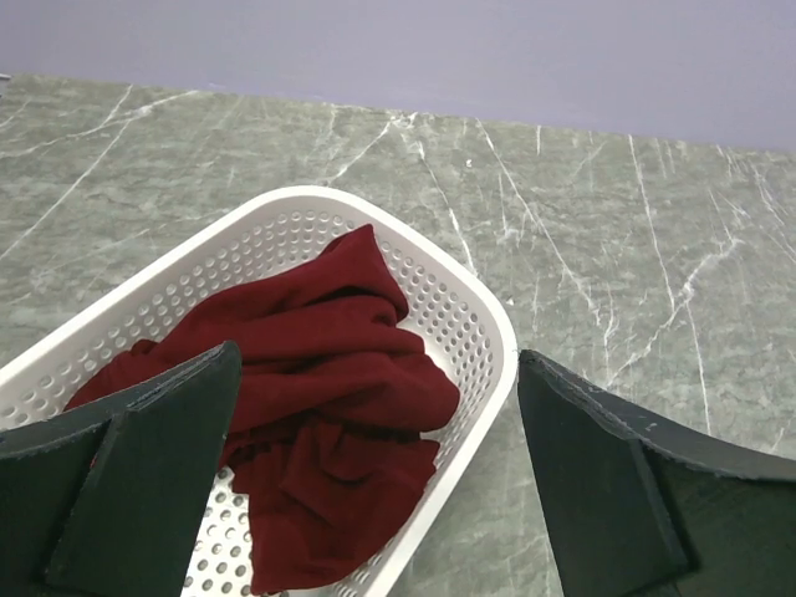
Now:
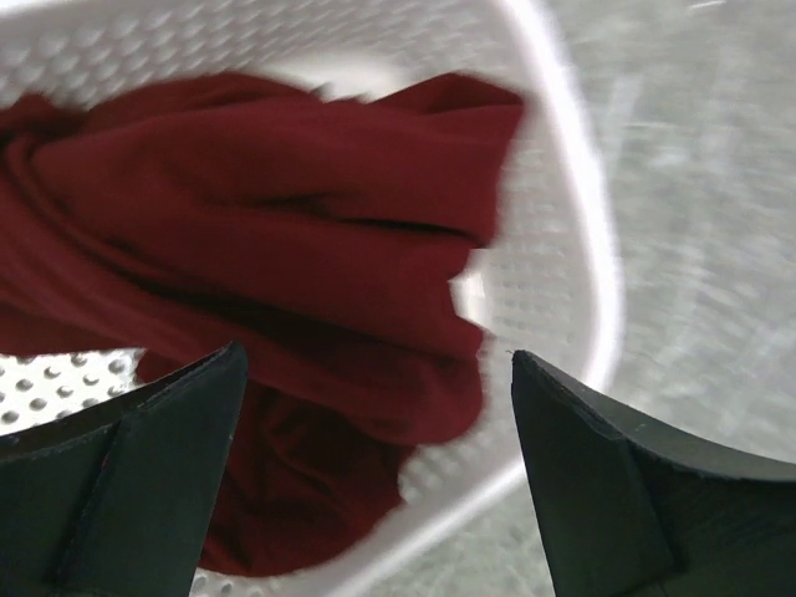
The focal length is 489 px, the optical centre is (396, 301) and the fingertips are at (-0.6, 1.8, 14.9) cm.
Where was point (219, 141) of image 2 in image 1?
[227, 300]
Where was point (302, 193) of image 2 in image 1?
[275, 302]
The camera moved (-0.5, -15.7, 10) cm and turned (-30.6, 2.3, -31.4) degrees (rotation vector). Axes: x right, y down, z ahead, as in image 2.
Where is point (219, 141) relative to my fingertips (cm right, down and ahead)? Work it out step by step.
Same point in image 1: (227, 300)
Lens distortion: small
Without the rotation = (227, 300) rotated by (30.6, -2.3, 31.4) degrees = (279, -103)
Disparity in y = -103 − 141 = -244 px
Pixels from centre = -103 − 301 = -404 px
Depth = (focal length × move down − pixels from centre × move ahead) / disparity = (489 × (-15.7) − (-404) × 10) / (-244) = (-7677.3 − (-4040)) / (-244) = -3637.3 / (-244) = 14.9 cm
Right of the camera = (x − centre x) × depth / focal length = (219 − 396) × 14.9 / 489 = -5.4 cm
Down from the camera = (y − centre y) × depth / focal length = (141 − 301) × 14.9 / 489 = -4.9 cm
Offset = (right, down, depth) − fingertips = (-5.4, -4.9, 14.9) − (-0.6, 1.8, 14.9) = (-4.8, -6.7, 0.0) cm
Between the fingers? no
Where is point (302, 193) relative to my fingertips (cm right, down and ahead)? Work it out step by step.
Same point in image 1: (275, 302)
Lens distortion: small
Without the rotation = (275, 302) rotated by (30.6, -2.3, 31.4) degrees = (331, -64)
Disparity in y = -64 − 193 = -257 px
Pixels from centre = -64 − 301 = -365 px
Depth = (focal length × move down − pixels from centre × move ahead) / disparity = (489 × (-15.7) − (-365) × 10) / (-257) = (-7677.3 − (-3650)) / (-257) = -4027.3 / (-257) = 15.7 cm
Right of the camera = (x − centre x) × depth / focal length = (302 − 396) × 15.7 / 489 = -3.0 cm
Down from the camera = (y − centre y) × depth / focal length = (193 − 301) × 15.7 / 489 = -3.5 cm
Offset = (right, down, depth) − fingertips = (-3.0, -3.5, 15.7) − (-0.6, 1.8, 14.9) = (-2.4, -5.3, 0.8) cm
Between the fingers? no
